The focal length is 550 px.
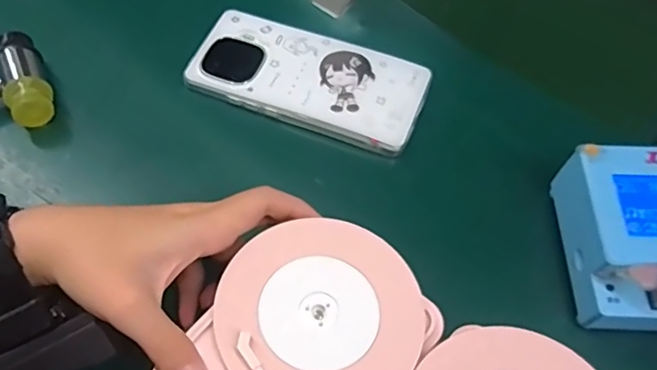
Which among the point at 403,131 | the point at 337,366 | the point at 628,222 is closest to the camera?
the point at 337,366

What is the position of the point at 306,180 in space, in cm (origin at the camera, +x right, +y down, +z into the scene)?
(-1.6, -0.2, 37.1)

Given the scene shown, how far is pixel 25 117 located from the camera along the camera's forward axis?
0.361m

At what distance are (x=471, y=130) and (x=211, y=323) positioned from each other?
227mm

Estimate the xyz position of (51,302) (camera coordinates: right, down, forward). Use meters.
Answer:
(-0.131, 0.055, 0.249)

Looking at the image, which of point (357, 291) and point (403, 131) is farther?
point (403, 131)

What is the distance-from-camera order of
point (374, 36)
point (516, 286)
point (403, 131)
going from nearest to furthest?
point (516, 286), point (403, 131), point (374, 36)

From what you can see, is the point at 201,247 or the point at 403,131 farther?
the point at 403,131

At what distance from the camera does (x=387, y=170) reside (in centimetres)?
37.4

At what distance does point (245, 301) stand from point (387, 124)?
0.169 metres

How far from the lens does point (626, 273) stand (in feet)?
0.967

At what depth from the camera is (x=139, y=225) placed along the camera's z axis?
26.3 centimetres

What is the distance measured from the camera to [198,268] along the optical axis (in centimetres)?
31.7

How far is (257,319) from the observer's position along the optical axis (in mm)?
265

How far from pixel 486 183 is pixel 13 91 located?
0.315 metres

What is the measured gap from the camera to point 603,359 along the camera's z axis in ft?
1.051

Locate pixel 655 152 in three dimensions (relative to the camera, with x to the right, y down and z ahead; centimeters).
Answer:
(18.5, -1.7, 33.6)

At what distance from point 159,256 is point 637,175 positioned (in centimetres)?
26.7

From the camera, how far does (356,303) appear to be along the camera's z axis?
27.5cm

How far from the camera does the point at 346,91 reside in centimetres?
39.3

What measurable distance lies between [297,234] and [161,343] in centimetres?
8.9

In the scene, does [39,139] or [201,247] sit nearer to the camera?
[201,247]

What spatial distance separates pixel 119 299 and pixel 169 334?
0.027 metres
